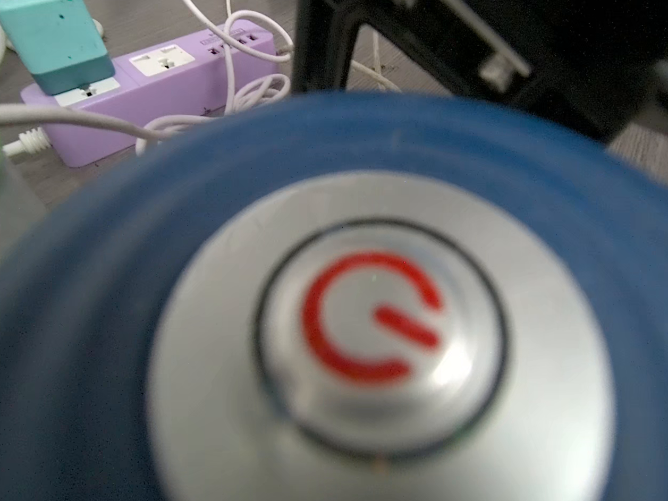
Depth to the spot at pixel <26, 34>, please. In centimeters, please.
roughly 19.4 centimeters
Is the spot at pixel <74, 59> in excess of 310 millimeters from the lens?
no
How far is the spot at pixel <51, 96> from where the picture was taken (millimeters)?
roughly 215 millimeters
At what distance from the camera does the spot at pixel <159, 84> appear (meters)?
roughly 0.229 meters
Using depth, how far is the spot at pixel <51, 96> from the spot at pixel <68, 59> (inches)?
roughly 0.9 inches
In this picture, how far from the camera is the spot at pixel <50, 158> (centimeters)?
roughly 22.9 centimeters
